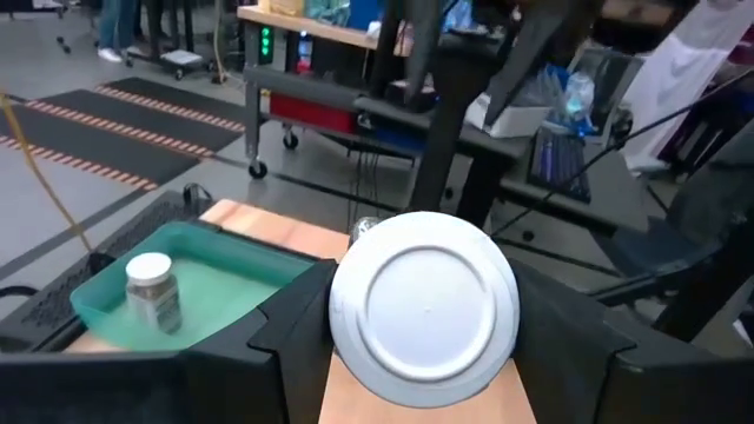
Prompt: How far does the camera sit from the jar @ 153,283? Give it in cm.
Response: 43.3 centimetres

Prompt: What's the real length of the jar @ 153,283, longest dimension? Give it in cm.
Response: 9.3 centimetres

Prompt: Pick the nearer of the teal tray @ 231,271 and the white round cap @ 425,292.
Response: the white round cap

